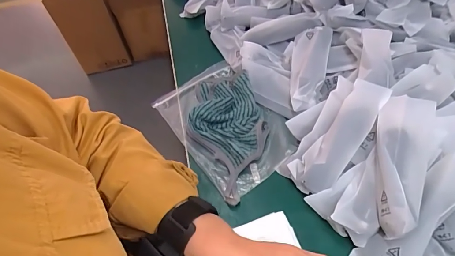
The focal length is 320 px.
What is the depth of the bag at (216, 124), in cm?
47.1
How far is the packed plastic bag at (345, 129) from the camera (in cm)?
38.6
